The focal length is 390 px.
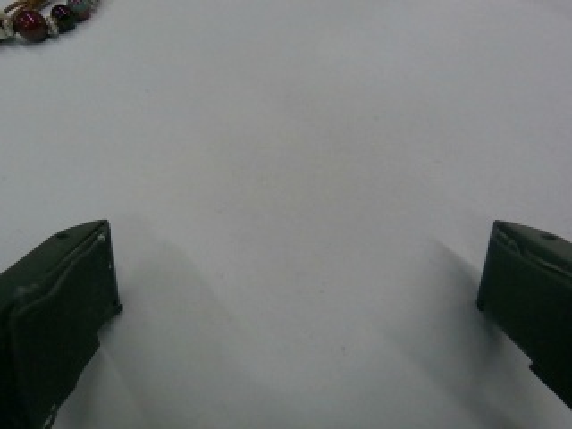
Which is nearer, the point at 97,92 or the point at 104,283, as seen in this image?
the point at 104,283

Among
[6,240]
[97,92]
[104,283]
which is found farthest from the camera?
[97,92]

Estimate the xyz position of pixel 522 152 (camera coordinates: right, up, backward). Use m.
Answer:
(0.072, 0.019, -0.122)

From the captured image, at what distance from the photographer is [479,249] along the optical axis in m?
0.105

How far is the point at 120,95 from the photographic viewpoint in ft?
0.409

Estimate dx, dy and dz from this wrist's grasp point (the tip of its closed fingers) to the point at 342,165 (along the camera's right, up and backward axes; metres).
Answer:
(0.014, 0.021, -0.003)

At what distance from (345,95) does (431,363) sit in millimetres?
84

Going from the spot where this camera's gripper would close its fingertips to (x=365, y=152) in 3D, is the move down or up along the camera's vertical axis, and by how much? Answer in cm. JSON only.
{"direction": "up", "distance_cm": 2.5}

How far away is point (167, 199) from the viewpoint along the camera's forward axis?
0.352ft

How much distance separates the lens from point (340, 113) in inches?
4.92

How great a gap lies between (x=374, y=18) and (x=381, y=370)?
4.90 inches

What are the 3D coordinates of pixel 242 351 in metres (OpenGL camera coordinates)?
(-0.010, -0.032, -0.090)

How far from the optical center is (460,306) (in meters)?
0.098

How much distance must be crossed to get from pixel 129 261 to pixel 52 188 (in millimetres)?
34

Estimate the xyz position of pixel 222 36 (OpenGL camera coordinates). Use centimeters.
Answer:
(-2.3, 6.5, -14.0)

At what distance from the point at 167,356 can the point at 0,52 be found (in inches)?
4.87

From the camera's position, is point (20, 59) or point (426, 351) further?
point (20, 59)

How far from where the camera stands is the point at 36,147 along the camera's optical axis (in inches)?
4.47

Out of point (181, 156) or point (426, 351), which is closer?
point (426, 351)

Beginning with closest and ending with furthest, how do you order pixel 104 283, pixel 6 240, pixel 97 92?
pixel 104 283 → pixel 6 240 → pixel 97 92

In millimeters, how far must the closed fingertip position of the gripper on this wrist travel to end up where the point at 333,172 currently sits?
22

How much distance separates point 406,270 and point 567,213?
2.01 inches

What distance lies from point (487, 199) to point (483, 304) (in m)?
0.033

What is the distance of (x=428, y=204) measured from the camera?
11.1 cm

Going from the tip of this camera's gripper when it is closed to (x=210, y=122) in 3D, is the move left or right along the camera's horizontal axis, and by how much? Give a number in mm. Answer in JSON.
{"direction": "left", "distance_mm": 26}

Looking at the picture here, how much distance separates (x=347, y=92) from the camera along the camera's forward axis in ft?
0.425

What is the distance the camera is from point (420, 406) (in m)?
0.087
